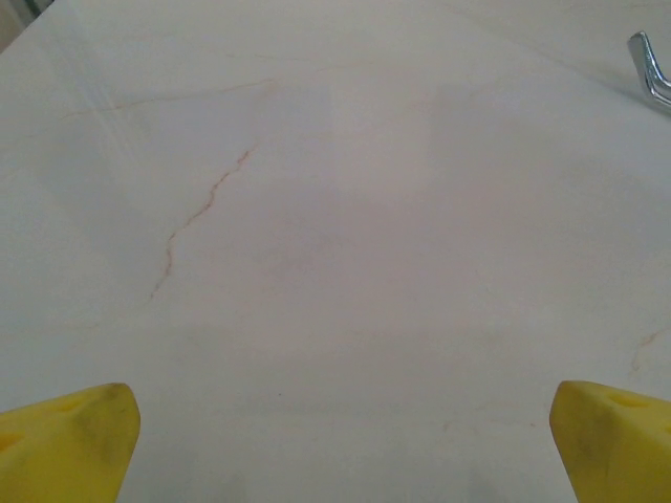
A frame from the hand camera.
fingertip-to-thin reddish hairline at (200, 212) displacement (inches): 2.7 to the left, 0.1 up, 4.6 forward
